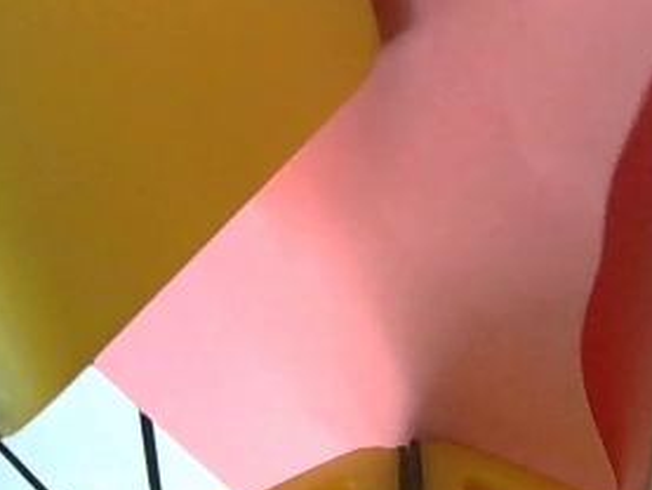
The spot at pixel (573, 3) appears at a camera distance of 0.065 m.
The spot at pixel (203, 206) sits 0.065 m from the camera.
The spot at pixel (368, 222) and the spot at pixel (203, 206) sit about 0.028 m from each other.
